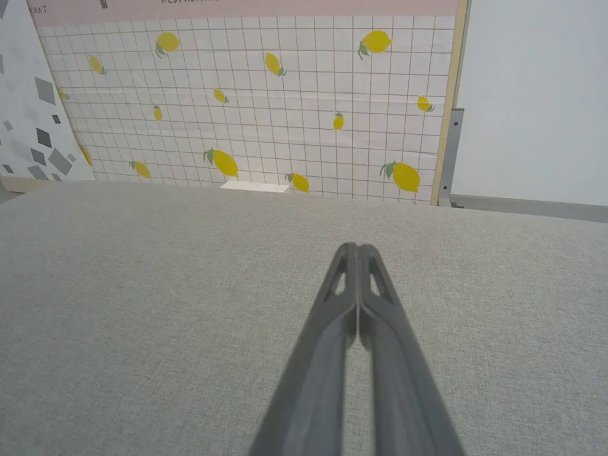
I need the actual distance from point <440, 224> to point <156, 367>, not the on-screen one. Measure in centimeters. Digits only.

33.8

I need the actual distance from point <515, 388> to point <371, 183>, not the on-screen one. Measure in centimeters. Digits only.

80.3

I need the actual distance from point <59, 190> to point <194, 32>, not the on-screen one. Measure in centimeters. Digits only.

57.2

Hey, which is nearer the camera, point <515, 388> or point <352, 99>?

point <515, 388>

